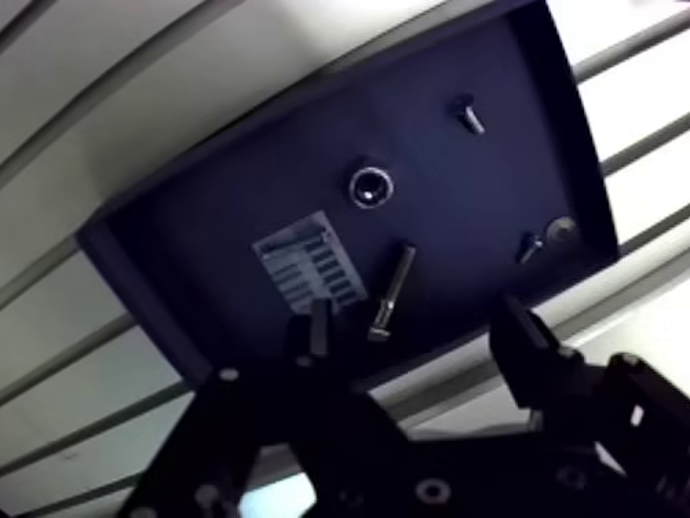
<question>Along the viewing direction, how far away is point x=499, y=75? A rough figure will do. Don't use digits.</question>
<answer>two hundred five millimetres</answer>
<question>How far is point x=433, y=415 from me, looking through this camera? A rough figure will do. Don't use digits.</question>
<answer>two hundred eighty-six millimetres</answer>
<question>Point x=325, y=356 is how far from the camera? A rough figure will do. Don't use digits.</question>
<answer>one hundred thirty-eight millimetres</answer>
